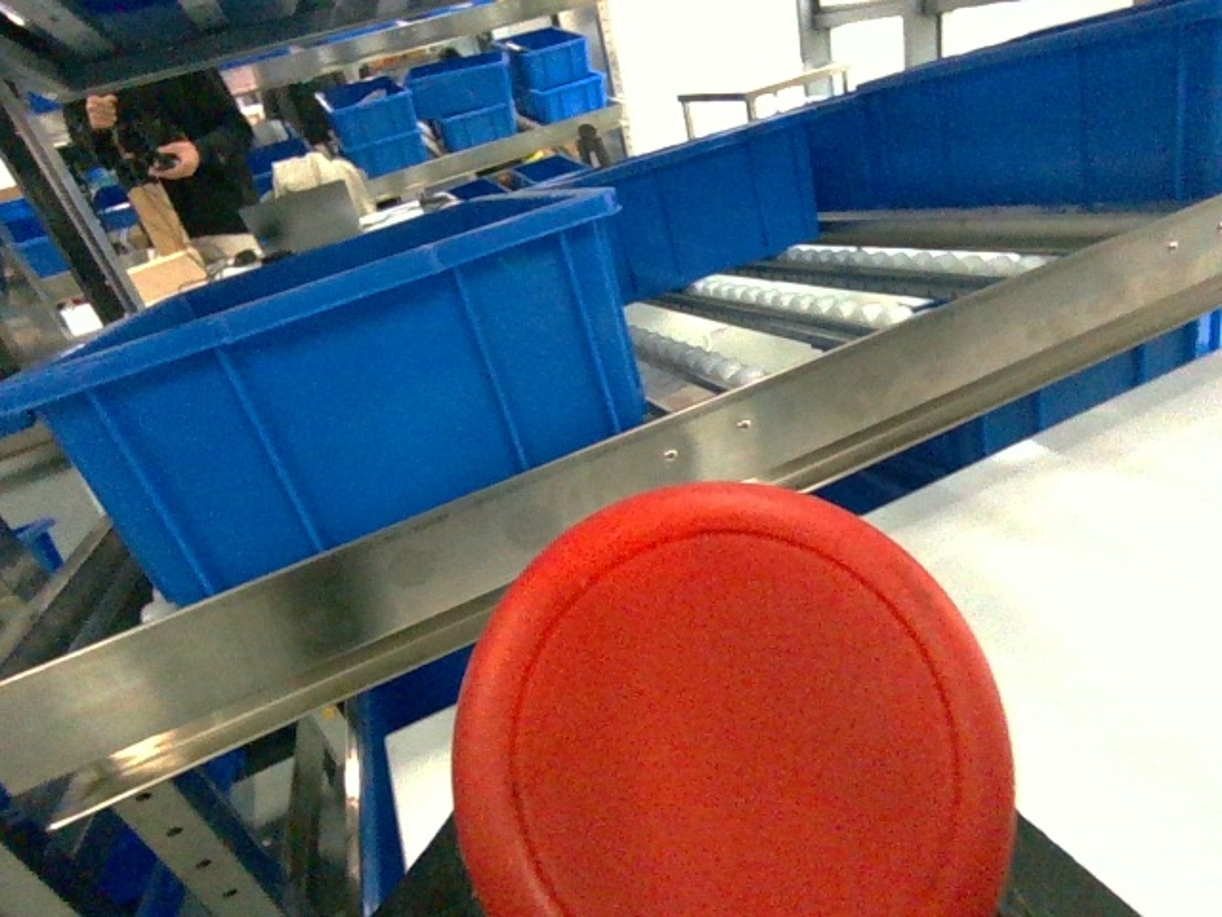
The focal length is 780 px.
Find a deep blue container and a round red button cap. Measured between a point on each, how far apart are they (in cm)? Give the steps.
Deep blue container: at (365, 402), depth ≈ 46.0 cm
Round red button cap: at (736, 709), depth ≈ 7.0 cm
Gap across the image ≈ 17.9 cm
Depth gap = 46.0 − 7.0 = 39.0 cm
Straight-line distance = √(gap across the image² + depth gap²) = √(17.9² + 39.0²) = 42.9 cm
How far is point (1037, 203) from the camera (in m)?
0.821
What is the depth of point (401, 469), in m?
0.483
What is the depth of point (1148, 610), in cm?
52.3
